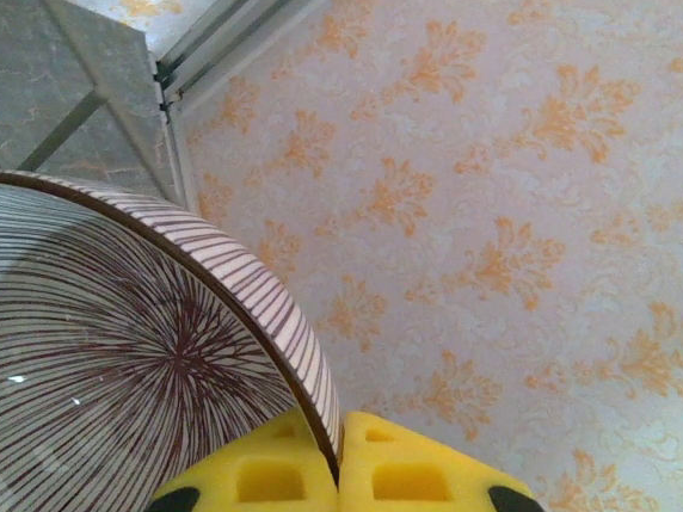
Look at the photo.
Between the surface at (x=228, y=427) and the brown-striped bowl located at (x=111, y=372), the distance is 1.4 in.
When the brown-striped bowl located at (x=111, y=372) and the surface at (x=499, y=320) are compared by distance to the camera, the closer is the brown-striped bowl located at (x=111, y=372).
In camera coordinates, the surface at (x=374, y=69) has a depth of 13.5 in.
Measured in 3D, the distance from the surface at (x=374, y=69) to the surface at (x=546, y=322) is 8.3 in.
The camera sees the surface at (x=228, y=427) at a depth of 5.1 in.
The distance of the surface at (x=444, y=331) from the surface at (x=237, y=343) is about 8.4 in.
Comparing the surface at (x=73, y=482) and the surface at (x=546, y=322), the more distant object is the surface at (x=546, y=322).
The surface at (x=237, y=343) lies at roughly 4.9 in from the camera.
